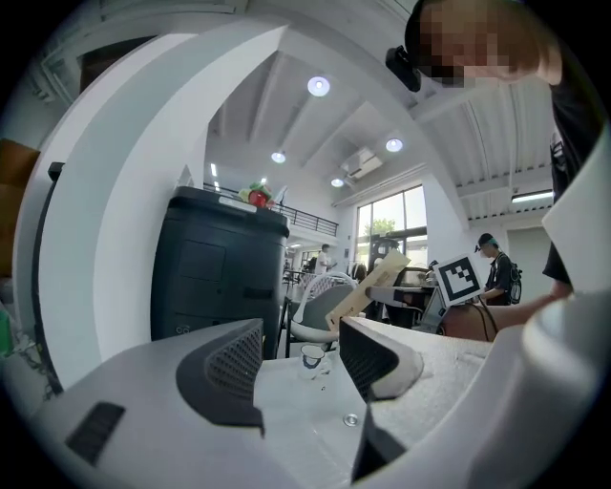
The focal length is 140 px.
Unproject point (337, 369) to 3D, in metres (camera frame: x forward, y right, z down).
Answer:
(0.419, 0.118, 0.449)

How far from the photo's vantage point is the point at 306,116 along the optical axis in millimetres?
3763

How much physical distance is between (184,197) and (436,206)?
18.685 feet

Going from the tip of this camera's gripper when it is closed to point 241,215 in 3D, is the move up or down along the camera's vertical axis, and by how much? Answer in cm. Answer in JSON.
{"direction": "up", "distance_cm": 16.0}

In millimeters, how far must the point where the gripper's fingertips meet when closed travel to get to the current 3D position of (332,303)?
661

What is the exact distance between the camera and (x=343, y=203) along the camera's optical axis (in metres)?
7.016

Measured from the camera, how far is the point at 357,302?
27.3 cm

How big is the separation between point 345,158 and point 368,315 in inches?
233.94

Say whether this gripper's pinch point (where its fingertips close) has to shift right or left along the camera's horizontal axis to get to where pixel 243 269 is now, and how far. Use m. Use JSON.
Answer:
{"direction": "left", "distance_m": 0.233}

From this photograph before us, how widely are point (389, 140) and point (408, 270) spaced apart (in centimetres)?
471.5

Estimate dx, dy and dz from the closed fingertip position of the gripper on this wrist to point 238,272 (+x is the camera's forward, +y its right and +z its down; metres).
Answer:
(0.383, -0.250, 0.048)

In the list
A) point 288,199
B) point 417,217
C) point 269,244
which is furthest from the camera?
point 288,199

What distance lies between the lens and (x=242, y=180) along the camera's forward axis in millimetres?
5730

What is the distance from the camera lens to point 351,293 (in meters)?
0.285

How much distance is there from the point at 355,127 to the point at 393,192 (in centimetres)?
301.6

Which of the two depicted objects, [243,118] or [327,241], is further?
[327,241]

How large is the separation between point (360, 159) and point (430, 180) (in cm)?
258.6

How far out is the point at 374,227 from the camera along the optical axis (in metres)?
5.996

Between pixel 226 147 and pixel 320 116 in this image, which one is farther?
pixel 226 147

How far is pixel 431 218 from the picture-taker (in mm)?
3698

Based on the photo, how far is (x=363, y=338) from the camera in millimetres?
67

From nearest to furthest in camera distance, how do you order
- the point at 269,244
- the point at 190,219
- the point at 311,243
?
the point at 190,219, the point at 269,244, the point at 311,243

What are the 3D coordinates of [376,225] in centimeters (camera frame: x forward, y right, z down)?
(592.3, 316.1, -84.3)

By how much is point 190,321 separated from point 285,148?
250.35 inches

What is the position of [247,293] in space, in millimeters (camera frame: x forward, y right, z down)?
(506, -214, 183)

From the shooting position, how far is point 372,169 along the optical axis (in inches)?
200.15

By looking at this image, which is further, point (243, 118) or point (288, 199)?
point (288, 199)
